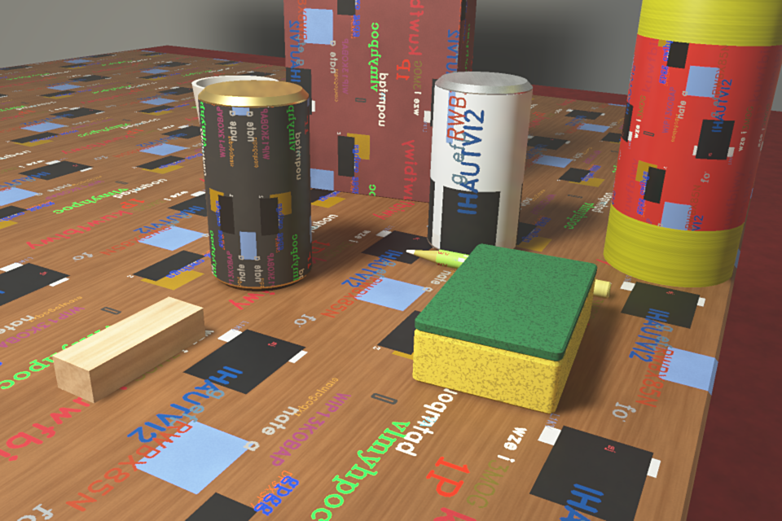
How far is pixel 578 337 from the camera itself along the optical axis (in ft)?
1.28

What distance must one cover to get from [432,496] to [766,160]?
342.4cm

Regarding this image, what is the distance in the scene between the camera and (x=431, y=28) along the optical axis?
56.8 centimetres

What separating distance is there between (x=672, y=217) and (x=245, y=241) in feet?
0.89

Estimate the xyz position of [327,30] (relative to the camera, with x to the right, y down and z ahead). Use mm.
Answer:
(-53, -189, 594)

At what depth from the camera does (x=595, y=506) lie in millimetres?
288

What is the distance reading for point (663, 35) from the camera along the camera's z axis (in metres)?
0.44

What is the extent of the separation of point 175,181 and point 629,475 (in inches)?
19.42

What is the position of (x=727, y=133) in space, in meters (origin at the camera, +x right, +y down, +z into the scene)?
(0.204, -0.077, 0.439)

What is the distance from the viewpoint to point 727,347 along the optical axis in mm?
1683

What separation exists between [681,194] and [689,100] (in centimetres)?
5.9

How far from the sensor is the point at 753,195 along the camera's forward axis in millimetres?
2756

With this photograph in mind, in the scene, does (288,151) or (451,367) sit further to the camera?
(288,151)

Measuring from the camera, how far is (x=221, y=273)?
1.498 feet

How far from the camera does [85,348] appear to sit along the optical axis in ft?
1.16

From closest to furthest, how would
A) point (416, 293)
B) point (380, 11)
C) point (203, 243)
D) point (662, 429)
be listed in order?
point (662, 429) → point (416, 293) → point (203, 243) → point (380, 11)

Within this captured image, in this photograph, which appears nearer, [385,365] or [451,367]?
[451,367]
